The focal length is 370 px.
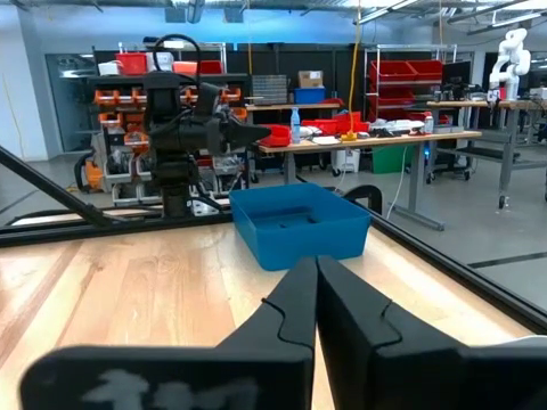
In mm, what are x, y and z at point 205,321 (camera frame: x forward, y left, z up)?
(424, 78, -134)

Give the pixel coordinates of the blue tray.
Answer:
(299,226)

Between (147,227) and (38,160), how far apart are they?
511.4 centimetres

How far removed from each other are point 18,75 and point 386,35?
4835 millimetres

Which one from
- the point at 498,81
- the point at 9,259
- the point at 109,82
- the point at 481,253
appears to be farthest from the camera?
the point at 498,81

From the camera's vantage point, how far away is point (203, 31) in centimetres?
487.8

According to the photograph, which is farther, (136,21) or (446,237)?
(136,21)

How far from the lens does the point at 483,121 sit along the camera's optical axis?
3924 mm

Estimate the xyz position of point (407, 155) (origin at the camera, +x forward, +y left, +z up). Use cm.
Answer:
(326.3, -118.6, 43.8)

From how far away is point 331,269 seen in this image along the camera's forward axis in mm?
93

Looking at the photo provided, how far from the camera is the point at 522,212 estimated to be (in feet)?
10.351

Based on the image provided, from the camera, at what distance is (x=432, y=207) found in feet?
10.999

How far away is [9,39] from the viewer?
455.4 centimetres

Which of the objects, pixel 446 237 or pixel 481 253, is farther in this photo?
pixel 446 237

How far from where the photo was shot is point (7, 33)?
454.2cm

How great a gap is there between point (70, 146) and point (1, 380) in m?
5.451

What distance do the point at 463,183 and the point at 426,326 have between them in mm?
4525

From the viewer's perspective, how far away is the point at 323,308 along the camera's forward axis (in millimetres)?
87
